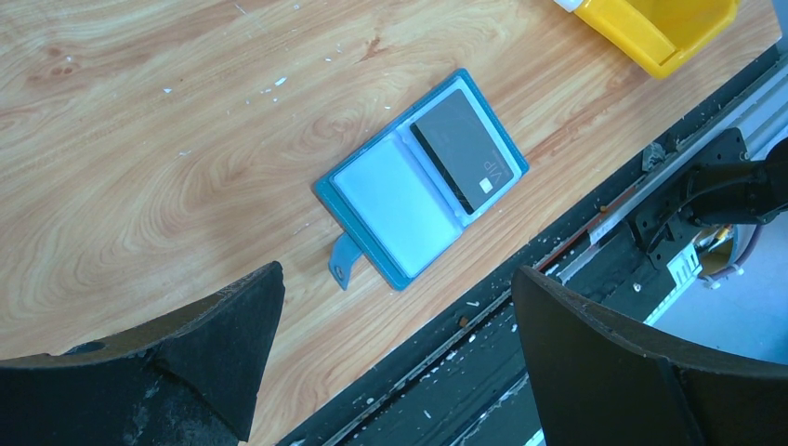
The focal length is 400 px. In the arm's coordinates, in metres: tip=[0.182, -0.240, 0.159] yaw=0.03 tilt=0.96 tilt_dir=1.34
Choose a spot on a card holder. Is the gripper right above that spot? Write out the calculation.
Card holder: pixel (419, 181)
Going straight down, the gripper lands at: (331, 257)
Offset right in the image ≈ 0.069 m
Offset up in the image ≈ 0.056 m
Image right, in the arm's axes = (cos(yaw), sin(yaw)) = (cos(0.03), sin(0.03)) = (1.000, 0.030)
Image up, in the arm's axes = (-sin(yaw), cos(yaw)) = (-0.030, 1.000)
Move = offset right × image right + offset up × image up = 0.069 × (1.000, 0.030) + 0.056 × (-0.030, 1.000) = (0.067, 0.058) m
Target = tip + move = (0.182, -0.240) + (0.067, 0.058) = (0.249, -0.182) m
Length of the move = √(0.067² + 0.058²) = 0.089 m
Lined up (within 0.02 m)? 0.089 ≥ 0.02, so no
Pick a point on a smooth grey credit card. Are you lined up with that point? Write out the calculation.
Smooth grey credit card: pixel (450, 130)
Going straight down, the gripper lands at: (331, 257)
Offset right in the image ≈ 0.093 m
Offset up in the image ≈ 0.096 m
Image right, in the arm's axes = (cos(yaw), sin(yaw)) = (cos(0.03), sin(0.03)) = (1.000, 0.030)
Image up, in the arm's axes = (-sin(yaw), cos(yaw)) = (-0.030, 1.000)
Move = offset right × image right + offset up × image up = 0.093 × (1.000, 0.030) + 0.096 × (-0.030, 1.000) = (0.090, 0.099) m
Target = tip + move = (0.182, -0.240) + (0.090, 0.099) = (0.272, -0.141) m
Length of the move = √(0.090² + 0.099²) = 0.134 m
Lined up (within 0.02 m)? 0.134 ≥ 0.02, so no
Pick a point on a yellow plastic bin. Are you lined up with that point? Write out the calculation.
Yellow plastic bin: pixel (661, 30)
Going straight down, the gripper lands at: (331, 257)
Offset right in the image ≈ 0.316 m
Offset up in the image ≈ 0.217 m
Image right, in the arm's axes = (cos(yaw), sin(yaw)) = (cos(0.03), sin(0.03)) = (1.000, 0.030)
Image up, in the arm's axes = (-sin(yaw), cos(yaw)) = (-0.030, 1.000)
Move = offset right × image right + offset up × image up = 0.316 × (1.000, 0.030) + 0.217 × (-0.030, 1.000) = (0.309, 0.226) m
Target = tip + move = (0.182, -0.240) + (0.309, 0.226) = (0.491, -0.014) m
Length of the move = √(0.309² + 0.226²) = 0.383 m
Lined up (within 0.02 m)? 0.383 ≥ 0.02, so no
